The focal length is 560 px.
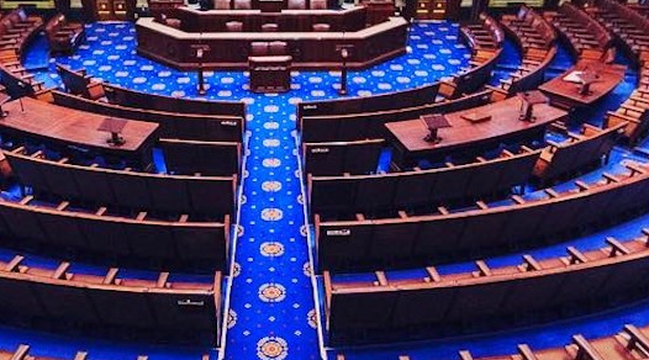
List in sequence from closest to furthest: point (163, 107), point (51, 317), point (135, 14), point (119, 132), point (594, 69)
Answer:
point (51, 317), point (119, 132), point (163, 107), point (594, 69), point (135, 14)

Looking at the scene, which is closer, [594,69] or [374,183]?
[374,183]

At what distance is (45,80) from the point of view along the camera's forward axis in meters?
11.5

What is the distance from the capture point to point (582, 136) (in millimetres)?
8280

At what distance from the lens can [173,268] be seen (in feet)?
18.4

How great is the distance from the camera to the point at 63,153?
7748mm

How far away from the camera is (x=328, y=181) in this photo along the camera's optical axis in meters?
6.10

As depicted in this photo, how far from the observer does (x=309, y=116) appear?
27.6ft

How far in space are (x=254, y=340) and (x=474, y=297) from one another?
190cm

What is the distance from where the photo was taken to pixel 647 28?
1336 centimetres

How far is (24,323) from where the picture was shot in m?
4.74

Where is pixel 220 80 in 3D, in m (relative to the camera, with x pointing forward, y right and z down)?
(11.84, -2.21, -2.01)

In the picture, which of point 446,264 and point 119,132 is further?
point 119,132

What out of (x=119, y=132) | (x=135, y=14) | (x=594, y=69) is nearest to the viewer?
(x=119, y=132)

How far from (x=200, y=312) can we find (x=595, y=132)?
616 centimetres

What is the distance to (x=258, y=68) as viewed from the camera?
1096cm

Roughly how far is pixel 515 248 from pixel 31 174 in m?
5.59

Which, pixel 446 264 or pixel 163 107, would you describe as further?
pixel 163 107

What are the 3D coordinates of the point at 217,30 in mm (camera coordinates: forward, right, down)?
(13235, -2506, -3366)

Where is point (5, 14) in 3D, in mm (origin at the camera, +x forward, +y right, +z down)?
(14710, -8429, -4318)

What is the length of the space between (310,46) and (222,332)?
882 cm

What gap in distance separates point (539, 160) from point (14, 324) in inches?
248

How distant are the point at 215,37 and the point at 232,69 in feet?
2.42
